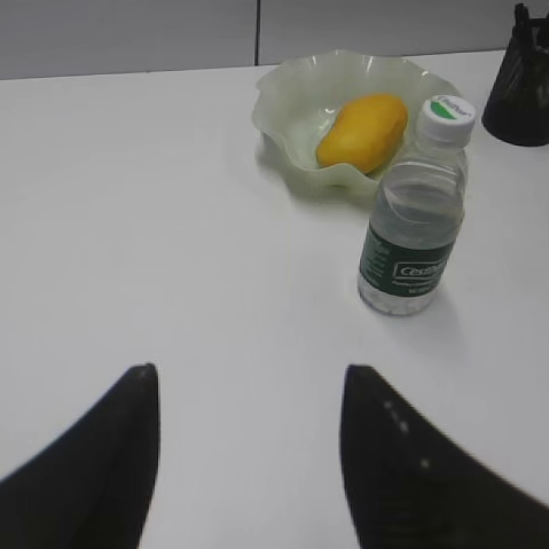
**Which direction, left or right, would you tug the bottle at [415, 222] to get it farther from the middle of the image? Format: JSON**
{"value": "right"}

**Moving straight at a fixed speed, which of the white-green cap at [446, 119] or the mango at [365, 136] would take the camera more seconds to touch? Format: JSON**
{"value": "the mango"}

**In a depth image where larger numbers mean farther from the camera, which would have the smaller value, the white-green cap at [446, 119] or the mango at [365, 136]? Format: JSON**
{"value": "the white-green cap"}

**Cropping slivers off the image's lower edge, which object is lost sooner, the white-green cap at [446, 119] or the bottle at [415, 222]? Format: JSON**
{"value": "the bottle"}

